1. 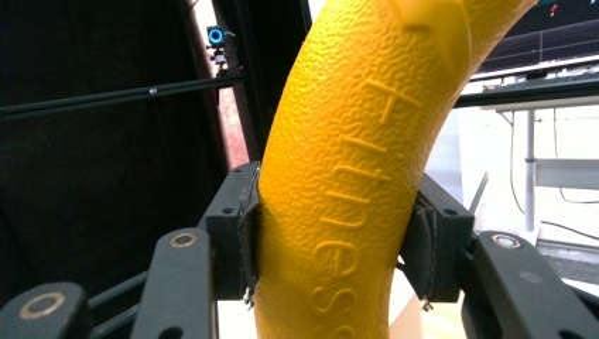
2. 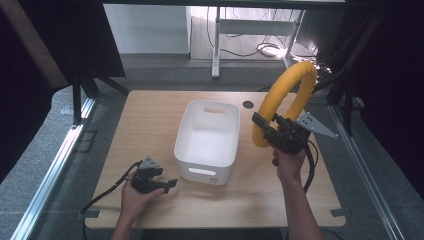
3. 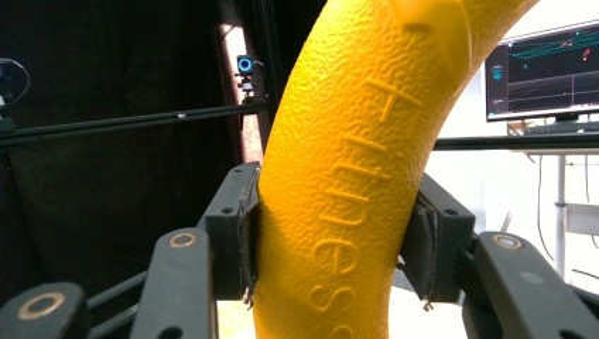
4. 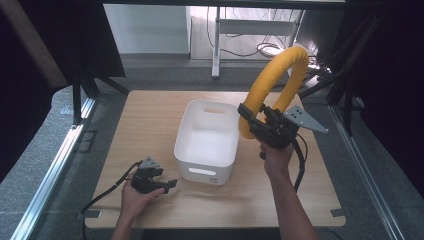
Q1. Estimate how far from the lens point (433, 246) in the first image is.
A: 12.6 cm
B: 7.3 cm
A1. B

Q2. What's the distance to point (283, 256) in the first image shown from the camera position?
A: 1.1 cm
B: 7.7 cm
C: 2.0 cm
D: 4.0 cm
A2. B

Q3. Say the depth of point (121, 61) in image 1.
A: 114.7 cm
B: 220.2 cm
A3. A

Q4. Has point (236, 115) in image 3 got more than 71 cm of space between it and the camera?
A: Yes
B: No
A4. A

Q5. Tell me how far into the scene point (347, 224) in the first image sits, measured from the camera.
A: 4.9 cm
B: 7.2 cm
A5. B

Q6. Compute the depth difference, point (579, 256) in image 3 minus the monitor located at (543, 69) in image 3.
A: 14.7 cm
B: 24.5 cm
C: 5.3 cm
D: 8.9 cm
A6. B

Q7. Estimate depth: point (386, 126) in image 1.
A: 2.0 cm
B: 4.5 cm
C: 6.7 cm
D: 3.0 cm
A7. C

